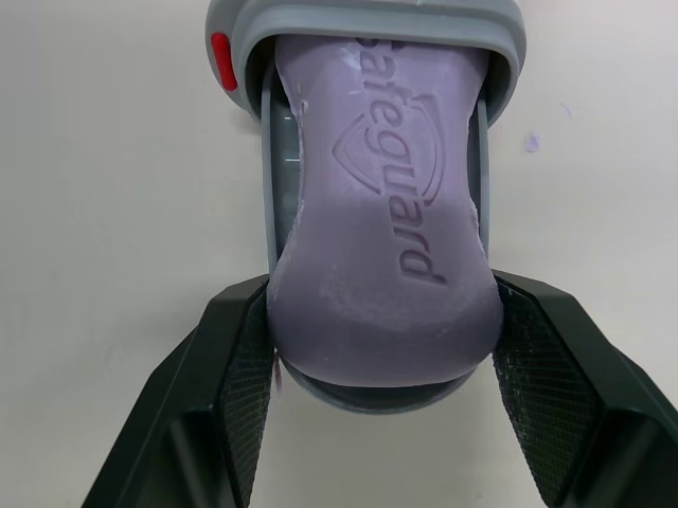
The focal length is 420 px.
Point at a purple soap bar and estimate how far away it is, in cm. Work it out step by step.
Location: (385, 301)
Opposite edges: (381, 386), (394, 42)
Size in pixels = sqrt((394 - 381)^2 + (386 - 42)^2) = 344 px
Actual size: about 6.8 cm
Depth = focal length * actual size / size in pixels = 420 * 6.8 / 344 = 8.3 cm
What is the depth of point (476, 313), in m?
0.08
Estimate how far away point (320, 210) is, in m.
0.08
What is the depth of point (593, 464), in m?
0.06
